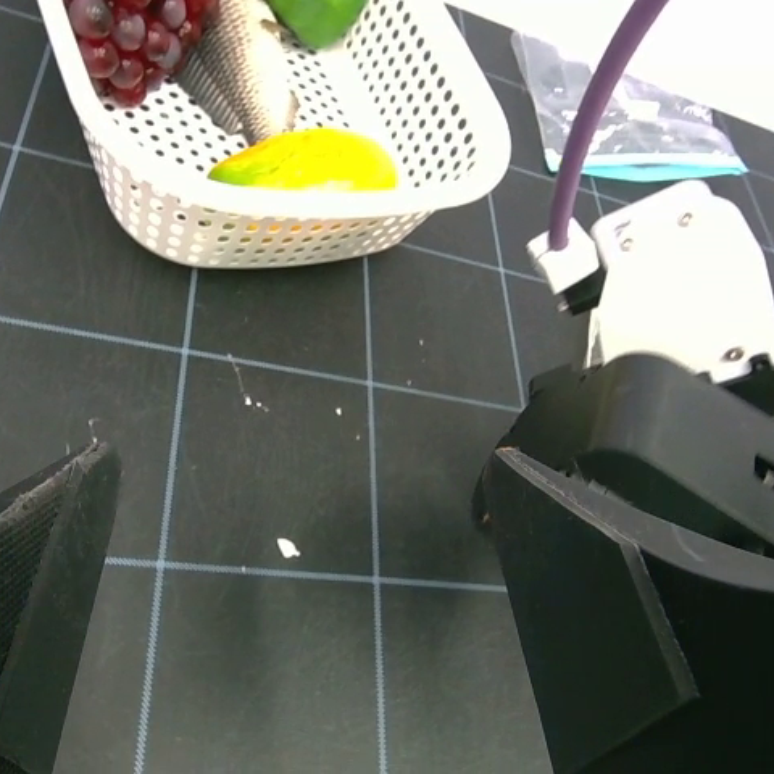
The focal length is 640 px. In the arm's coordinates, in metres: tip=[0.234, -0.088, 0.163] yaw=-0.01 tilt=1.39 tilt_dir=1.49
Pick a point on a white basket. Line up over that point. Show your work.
White basket: pixel (405, 84)
Going straight down, the gripper lands at: (185, 593)
Error right in the picture ≈ 0.108 m
Error up in the picture ≈ 0.327 m
Picture right, in the arm's axes = (cos(yaw), sin(yaw)) = (cos(-0.01), sin(-0.01)) = (1.000, -0.010)
Picture up, in the arm's axes = (-sin(yaw), cos(yaw)) = (0.010, 1.000)
Move = error right × picture right + error up × picture up = 0.108 × (1.000, -0.010) + 0.327 × (0.010, 1.000) = (0.111, 0.326) m
Goal = tip + move = (0.234, -0.088) + (0.111, 0.326) = (0.345, 0.238) m
Distance to move = √(0.111² + 0.326²) = 0.344 m
Lined up already (within 0.02 m)? 0.344 ≥ 0.02, so no
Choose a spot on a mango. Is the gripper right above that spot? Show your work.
Mango: pixel (326, 160)
Going straight down, the gripper lands at: (185, 593)
Error right in the picture ≈ 0.041 m
Error up in the picture ≈ 0.205 m
Picture right, in the arm's axes = (cos(yaw), sin(yaw)) = (cos(-0.01), sin(-0.01)) = (1.000, -0.010)
Picture up, in the arm's axes = (-sin(yaw), cos(yaw)) = (0.010, 1.000)
Move = error right × picture right + error up × picture up = 0.041 × (1.000, -0.010) + 0.205 × (0.010, 1.000) = (0.043, 0.205) m
Goal = tip + move = (0.234, -0.088) + (0.043, 0.205) = (0.277, 0.117) m
Distance to move = √(0.043² + 0.205²) = 0.209 m
Lined up (within 0.02 m)? 0.209 ≥ 0.02, so no
